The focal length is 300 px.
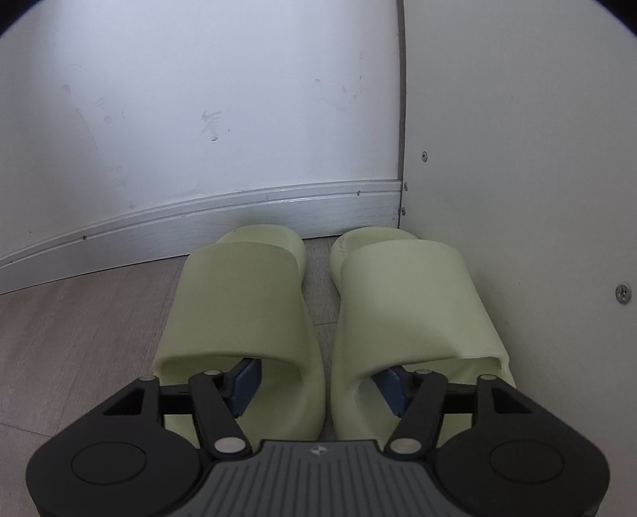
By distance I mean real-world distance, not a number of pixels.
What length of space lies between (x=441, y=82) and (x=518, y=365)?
0.236 m

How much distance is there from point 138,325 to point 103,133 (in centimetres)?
22.4

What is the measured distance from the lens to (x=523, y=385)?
16.5cm

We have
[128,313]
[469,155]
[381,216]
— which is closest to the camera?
[469,155]

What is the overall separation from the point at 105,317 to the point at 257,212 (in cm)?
20.8

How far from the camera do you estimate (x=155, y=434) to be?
57 millimetres

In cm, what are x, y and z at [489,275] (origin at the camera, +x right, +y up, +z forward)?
(12.8, 1.0, 19.8)

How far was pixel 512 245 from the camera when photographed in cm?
16.7

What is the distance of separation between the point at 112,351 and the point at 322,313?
199 millimetres

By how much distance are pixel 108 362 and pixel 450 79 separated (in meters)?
0.381

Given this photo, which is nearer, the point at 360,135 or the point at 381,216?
the point at 360,135

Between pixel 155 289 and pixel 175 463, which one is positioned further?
pixel 155 289

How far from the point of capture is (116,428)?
0.180ft

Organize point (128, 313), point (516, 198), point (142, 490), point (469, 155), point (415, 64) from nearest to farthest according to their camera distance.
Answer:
1. point (142, 490)
2. point (516, 198)
3. point (469, 155)
4. point (415, 64)
5. point (128, 313)

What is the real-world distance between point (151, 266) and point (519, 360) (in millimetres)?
392

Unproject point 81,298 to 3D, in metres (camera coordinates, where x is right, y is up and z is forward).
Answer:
(-0.298, -0.013, 0.287)

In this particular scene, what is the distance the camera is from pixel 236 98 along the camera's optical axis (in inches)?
9.97

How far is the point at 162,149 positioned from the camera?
0.885ft

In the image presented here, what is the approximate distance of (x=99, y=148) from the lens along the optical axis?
0.815ft

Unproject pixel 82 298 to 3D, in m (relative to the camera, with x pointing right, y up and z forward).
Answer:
(-0.298, -0.012, 0.288)

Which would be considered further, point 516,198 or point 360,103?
point 360,103

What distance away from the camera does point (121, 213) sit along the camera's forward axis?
0.989 feet

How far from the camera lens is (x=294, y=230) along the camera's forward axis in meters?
0.339
